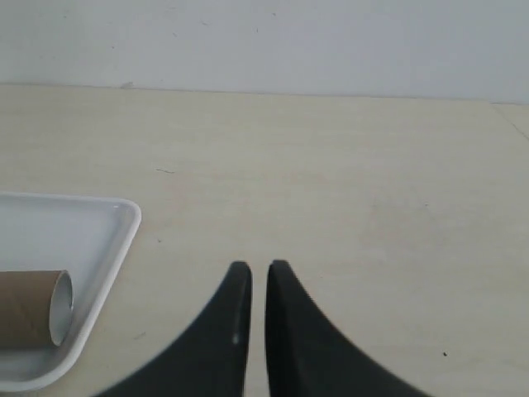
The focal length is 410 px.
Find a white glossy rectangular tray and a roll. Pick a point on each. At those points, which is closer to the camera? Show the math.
White glossy rectangular tray: pixel (78, 235), depth ≈ 36.9 cm
Roll: pixel (35, 298), depth ≈ 25.5 cm
Compare the depths: 25.5 < 36.9
Closer: roll
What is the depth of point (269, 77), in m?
0.626
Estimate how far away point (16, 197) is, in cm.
40.6
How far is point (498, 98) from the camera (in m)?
0.626
